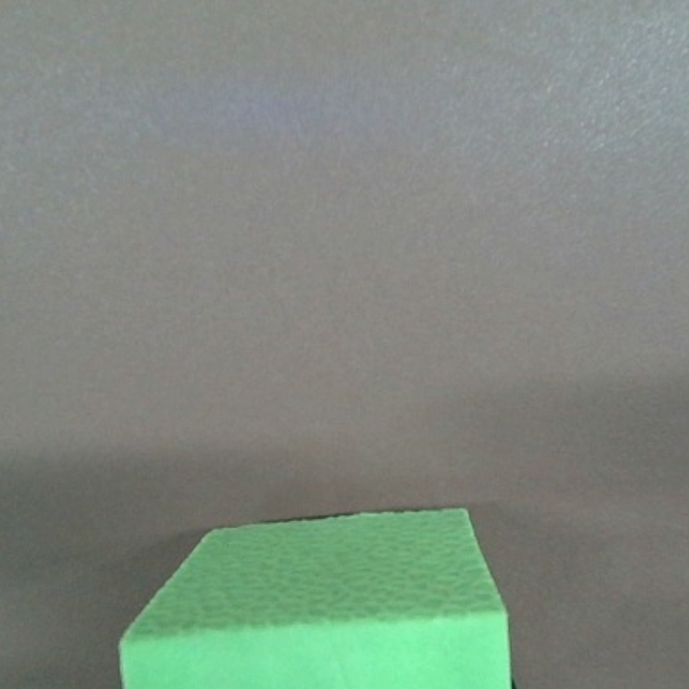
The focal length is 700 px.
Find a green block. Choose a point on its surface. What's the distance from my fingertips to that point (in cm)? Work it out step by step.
Where the fingertips would meet: pixel (349, 684), depth ≈ 16.4 cm
Green block: pixel (312, 654), depth ≈ 10.6 cm
Ahead = object depth - fingertip depth = 10.6 - 16.4 = -5.8 cm
Right of the fingertips ≈ -0.2 cm
Down from the fingertips ≈ -2.6 cm
Straight-line distance = sqrt(ahead^2 + right^2 + down^2) = sqrt((-5.8)^2 + (-0.2)^2 + (-2.6)^2) = 6.4 cm
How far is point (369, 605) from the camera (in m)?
0.112
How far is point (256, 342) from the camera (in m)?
0.165
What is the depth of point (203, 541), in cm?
16.0
